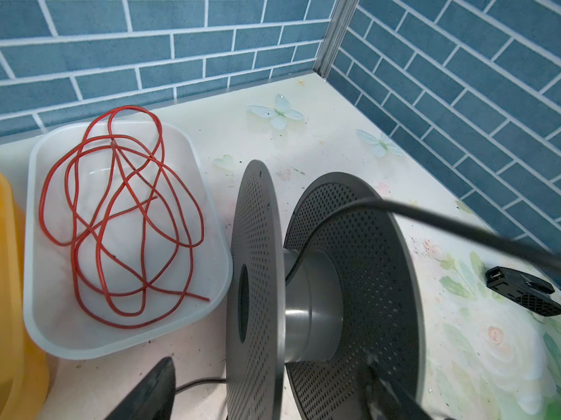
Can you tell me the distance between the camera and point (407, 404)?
0.060 m

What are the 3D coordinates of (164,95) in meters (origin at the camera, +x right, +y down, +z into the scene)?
(-0.220, -0.201, 0.448)

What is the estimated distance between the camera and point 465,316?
365 mm

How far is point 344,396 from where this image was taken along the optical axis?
0.454 feet

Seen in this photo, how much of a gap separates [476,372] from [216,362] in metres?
0.343

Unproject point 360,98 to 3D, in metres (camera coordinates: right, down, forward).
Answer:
(0.209, -0.273, 0.672)

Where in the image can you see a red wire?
(125, 217)

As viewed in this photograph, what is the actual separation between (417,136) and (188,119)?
0.524 m

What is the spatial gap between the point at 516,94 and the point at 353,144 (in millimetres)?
277

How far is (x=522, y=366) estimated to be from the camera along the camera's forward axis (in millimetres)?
346

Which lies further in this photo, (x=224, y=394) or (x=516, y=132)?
(x=516, y=132)

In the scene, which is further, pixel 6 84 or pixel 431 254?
pixel 431 254

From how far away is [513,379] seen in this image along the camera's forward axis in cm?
33.0

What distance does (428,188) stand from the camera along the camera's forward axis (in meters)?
0.517

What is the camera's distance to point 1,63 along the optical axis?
277 mm

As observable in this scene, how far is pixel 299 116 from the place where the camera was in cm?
52.3

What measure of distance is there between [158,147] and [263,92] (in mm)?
312

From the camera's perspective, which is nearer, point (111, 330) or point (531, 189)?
point (111, 330)
